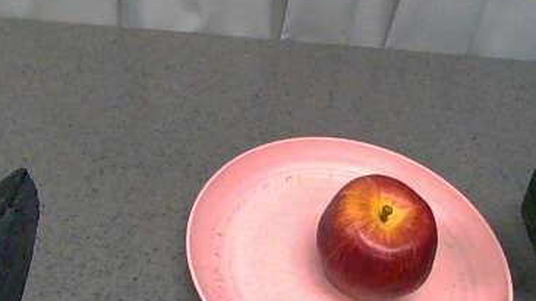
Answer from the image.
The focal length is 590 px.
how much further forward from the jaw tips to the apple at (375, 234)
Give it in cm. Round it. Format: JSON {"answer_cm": 19}
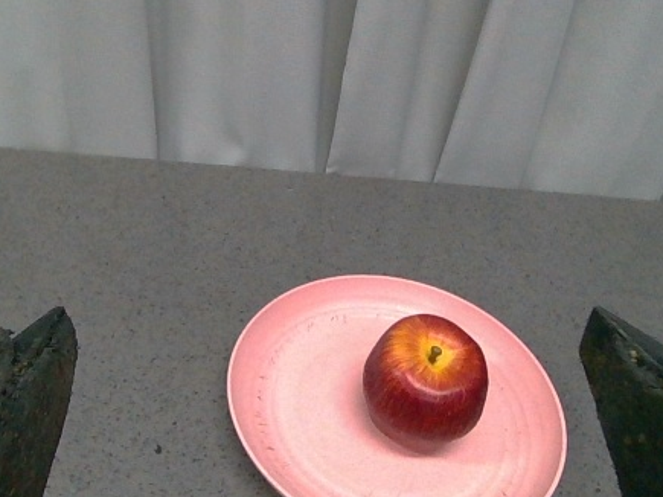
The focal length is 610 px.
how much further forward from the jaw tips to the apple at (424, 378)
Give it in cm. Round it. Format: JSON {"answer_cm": 19}
